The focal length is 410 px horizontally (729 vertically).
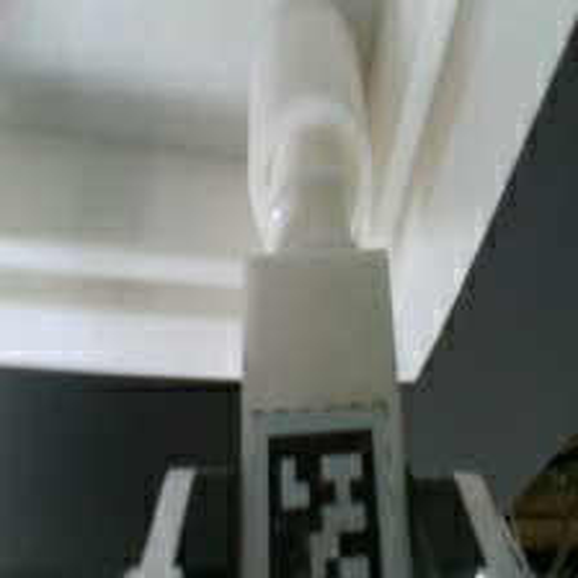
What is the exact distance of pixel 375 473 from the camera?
75mm

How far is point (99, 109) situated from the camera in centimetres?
12.6

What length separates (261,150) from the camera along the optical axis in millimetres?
90

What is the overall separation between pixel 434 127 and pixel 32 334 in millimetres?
128

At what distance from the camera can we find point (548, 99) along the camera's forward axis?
0.450 ft

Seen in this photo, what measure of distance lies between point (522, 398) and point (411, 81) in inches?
6.65

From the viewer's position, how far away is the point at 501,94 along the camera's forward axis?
100 mm

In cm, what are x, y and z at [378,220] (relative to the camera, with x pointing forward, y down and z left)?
(12.7, -1.1, -2.6)

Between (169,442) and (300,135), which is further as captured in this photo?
(169,442)

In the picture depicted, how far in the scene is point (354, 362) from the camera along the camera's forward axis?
0.078 meters

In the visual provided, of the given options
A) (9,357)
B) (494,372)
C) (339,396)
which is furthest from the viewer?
(494,372)

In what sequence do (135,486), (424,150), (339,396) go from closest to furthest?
(339,396), (424,150), (135,486)

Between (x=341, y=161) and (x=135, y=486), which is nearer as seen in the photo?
(x=341, y=161)

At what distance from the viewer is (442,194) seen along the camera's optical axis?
0.115 meters

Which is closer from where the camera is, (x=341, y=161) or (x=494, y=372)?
(x=341, y=161)

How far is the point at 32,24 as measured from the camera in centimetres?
11.3

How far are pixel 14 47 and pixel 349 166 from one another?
0.098 meters

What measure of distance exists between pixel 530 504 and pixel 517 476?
2.122 meters

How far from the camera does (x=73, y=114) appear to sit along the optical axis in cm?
12.6

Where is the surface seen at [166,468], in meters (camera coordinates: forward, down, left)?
(0.242, 0.061, 0.075)

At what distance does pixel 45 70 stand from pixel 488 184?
0.128 m

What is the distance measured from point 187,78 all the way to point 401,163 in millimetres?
65

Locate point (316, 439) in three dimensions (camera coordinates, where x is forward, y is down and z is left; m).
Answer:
(0.076, 0.016, -0.004)
